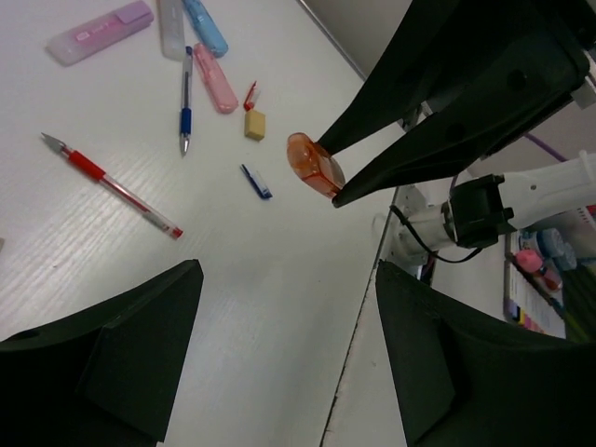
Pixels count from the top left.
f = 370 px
Question: How far does pixel (201,414) lie from the point of view of this shot in mm? Digits only.
Answer: 316

Question: Need depth of pixel (459,188) from the camera. (in mm) Digits only.
Answer: 488

Question: please estimate depth for pixel (198,24)
(in mm) Digits only.
Answer: 430

Question: Which one is closer up, pixel (7,263) or pixel (152,386)?
Answer: pixel (152,386)

